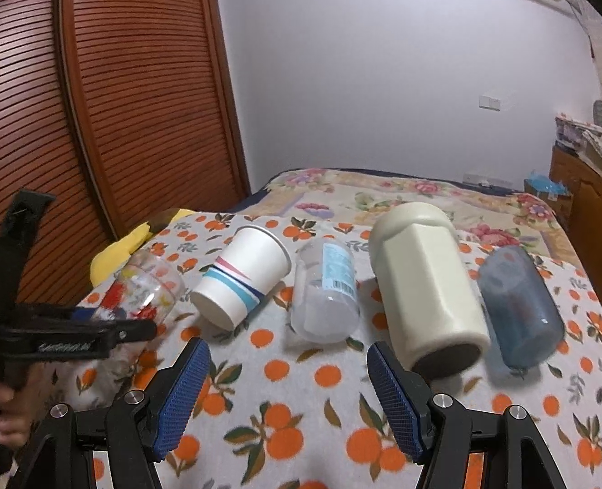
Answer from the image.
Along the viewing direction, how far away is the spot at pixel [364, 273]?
Maybe 0.300 m.
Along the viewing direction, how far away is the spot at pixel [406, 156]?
It's roughly 1.924 m from the lens.
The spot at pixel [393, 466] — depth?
The camera is 0.130 m from the spot at pixel [393, 466].
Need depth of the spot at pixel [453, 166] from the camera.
It's 1.825 m away.
